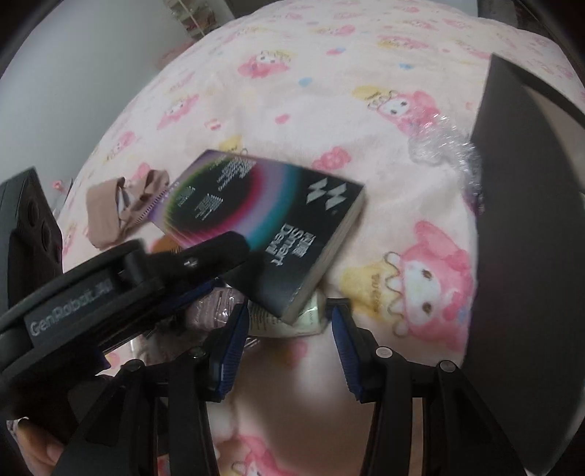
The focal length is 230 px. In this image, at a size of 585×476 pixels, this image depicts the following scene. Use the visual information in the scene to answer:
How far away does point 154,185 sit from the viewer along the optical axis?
22.7 cm

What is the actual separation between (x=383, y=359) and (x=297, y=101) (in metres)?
0.254

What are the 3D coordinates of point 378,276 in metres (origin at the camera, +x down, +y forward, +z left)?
(0.016, 0.132, -0.055)

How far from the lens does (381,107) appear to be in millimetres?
183

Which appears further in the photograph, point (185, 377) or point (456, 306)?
point (456, 306)

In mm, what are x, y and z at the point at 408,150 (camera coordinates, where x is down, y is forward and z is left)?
(-85, 159, -101)

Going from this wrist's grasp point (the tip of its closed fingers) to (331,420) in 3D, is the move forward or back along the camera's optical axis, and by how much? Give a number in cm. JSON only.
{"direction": "back", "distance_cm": 1.9}

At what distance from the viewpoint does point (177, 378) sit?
60 mm

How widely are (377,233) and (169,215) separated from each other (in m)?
0.167

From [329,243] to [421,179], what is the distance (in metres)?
0.096

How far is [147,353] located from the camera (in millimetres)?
154

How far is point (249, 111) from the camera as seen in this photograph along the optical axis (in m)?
0.232

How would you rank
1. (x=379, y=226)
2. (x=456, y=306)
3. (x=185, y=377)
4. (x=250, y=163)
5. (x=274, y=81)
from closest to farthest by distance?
(x=185, y=377) → (x=456, y=306) → (x=379, y=226) → (x=250, y=163) → (x=274, y=81)

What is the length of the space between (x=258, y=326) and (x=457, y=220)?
158 millimetres

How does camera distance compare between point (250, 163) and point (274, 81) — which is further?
point (274, 81)

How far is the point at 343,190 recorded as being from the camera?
0.138m

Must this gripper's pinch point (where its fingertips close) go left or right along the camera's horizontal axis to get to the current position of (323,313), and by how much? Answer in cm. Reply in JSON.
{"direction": "right", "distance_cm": 2.0}

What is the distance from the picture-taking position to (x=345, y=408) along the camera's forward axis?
0.364ft

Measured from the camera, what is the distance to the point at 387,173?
156mm

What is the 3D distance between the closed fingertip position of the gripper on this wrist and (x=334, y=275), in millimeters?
38

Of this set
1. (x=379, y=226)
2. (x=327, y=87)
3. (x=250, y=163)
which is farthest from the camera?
(x=327, y=87)

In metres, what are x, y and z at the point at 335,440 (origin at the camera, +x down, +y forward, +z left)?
(0.119, 0.104, -0.029)

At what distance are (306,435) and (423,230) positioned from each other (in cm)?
15.6

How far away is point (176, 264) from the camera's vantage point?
0.275 ft

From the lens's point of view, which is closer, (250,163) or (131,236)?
(250,163)

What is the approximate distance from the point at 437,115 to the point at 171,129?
1.127 ft

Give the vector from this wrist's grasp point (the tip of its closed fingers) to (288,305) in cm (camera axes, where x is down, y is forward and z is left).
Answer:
(-0.8, -1.2, 0.1)
